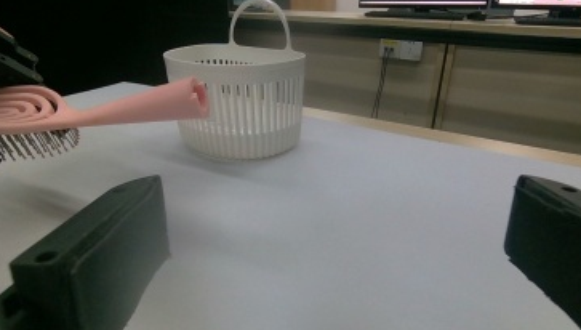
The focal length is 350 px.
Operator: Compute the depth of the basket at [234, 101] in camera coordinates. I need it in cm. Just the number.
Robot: 34
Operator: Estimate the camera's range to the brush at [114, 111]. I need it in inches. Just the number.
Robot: 10
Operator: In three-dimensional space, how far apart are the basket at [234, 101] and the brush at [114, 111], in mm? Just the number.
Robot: 117
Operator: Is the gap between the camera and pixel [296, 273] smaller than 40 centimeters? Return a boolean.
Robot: true
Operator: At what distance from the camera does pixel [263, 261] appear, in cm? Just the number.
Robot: 23
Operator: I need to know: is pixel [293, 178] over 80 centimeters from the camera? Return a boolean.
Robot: false
